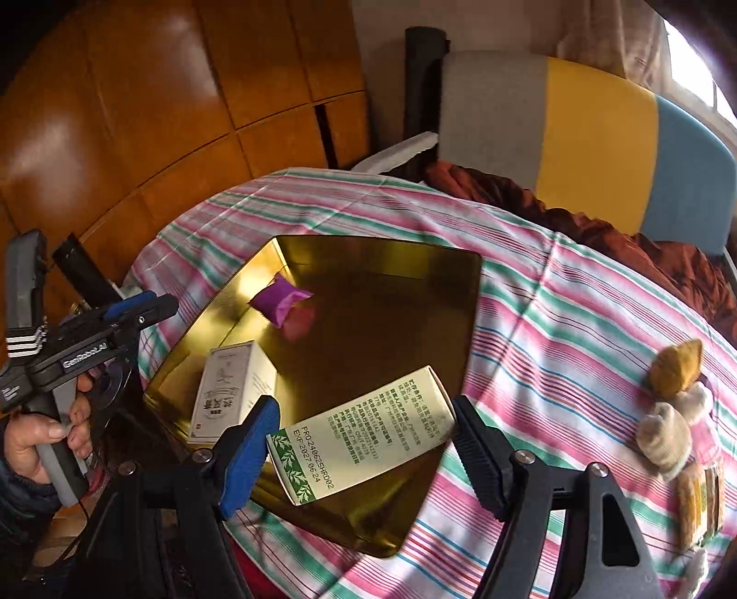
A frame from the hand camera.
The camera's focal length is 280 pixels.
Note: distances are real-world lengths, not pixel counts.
The point at (348,526) and the point at (544,421) sit about 18.1 cm from each other.
Checking the point at (325,212) against the point at (247,525), the farther from the camera turns out to be the point at (325,212).
Measured from the camera, the point at (463,434) is 9.4 cm away.
The distance from the camera to the point at (347,497) is 19.1 cm.
From where the picture was taken, the point at (348,526) is about 17.5 cm away.
The distance from the camera to the point at (302,302) comes out to 33.9 cm.
The depth of the point at (544,421) is 19.5 cm.
